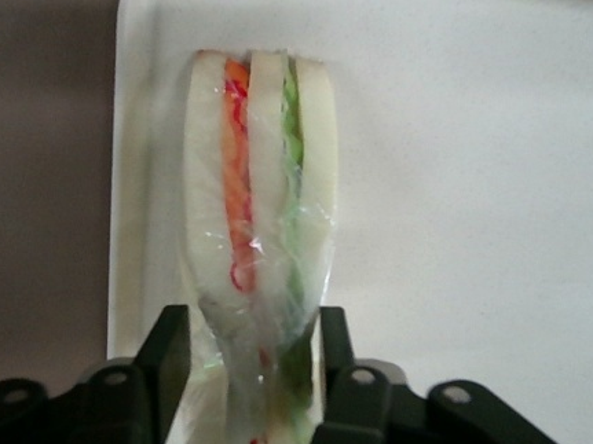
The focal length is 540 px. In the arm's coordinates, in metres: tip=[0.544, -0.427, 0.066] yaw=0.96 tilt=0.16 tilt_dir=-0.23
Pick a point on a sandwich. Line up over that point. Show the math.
Sandwich: at (260, 195)
Going straight down, the gripper lands at: (255, 331)
Error right in the picture ~ 0.003 m
Error up in the picture ~ 0.044 m
Picture right, in the arm's axes = (cos(yaw), sin(yaw)) = (cos(0.96), sin(0.96)) = (0.574, 0.819)
Picture up, in the arm's axes = (-sin(yaw), cos(yaw)) = (-0.819, 0.574)
Move = error right * picture right + error up * picture up = 0.003 * (0.574, 0.819) + 0.044 * (-0.819, 0.574) = (-0.034, 0.028) m
New position = tip + move = (0.544, -0.427) + (-0.034, 0.028) = (0.510, -0.399) m
Distance to move = sqrt((-0.034)**2 + 0.028**2) = 0.044 m
Lined up to begin with (within 0.02 m)? 0.044 >= 0.02, so no
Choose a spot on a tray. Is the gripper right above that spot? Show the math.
Tray: at (512, 209)
Going straight down, the gripper lands at: (255, 331)
Error right in the picture ~ 0.110 m
Error up in the picture ~ 0.009 m
Picture right, in the arm's axes = (cos(yaw), sin(yaw)) = (cos(0.96), sin(0.96)) = (0.574, 0.819)
Picture up, in the arm's axes = (-sin(yaw), cos(yaw)) = (-0.819, 0.574)
Move = error right * picture right + error up * picture up = 0.110 * (0.574, 0.819) + 0.009 * (-0.819, 0.574) = (0.056, 0.095) m
New position = tip + move = (0.544, -0.427) + (0.056, 0.095) = (0.600, -0.332) m
Distance to move = sqrt(0.056**2 + 0.095**2) = 0.110 m
Lined up (within 0.02 m)? 0.110 >= 0.02, so no
